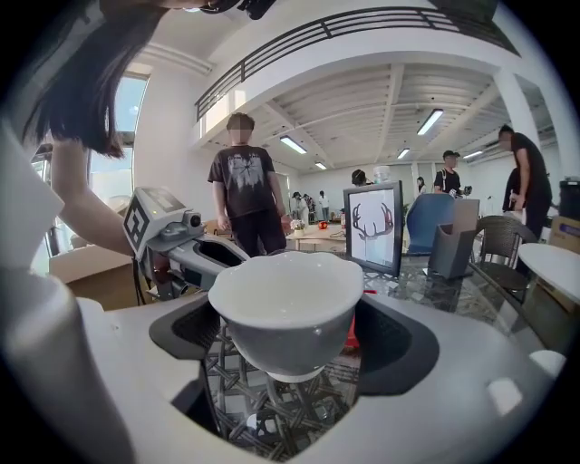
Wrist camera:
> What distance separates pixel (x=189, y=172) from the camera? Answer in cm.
approximately 247.3 cm
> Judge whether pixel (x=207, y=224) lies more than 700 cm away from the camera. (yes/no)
no
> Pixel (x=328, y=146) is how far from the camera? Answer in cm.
approximately 375.8 cm
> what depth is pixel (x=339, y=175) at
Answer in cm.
approximately 433.6 cm
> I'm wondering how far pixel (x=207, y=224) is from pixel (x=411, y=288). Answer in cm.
approximately 327.8 cm
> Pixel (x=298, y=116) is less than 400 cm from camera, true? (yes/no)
yes
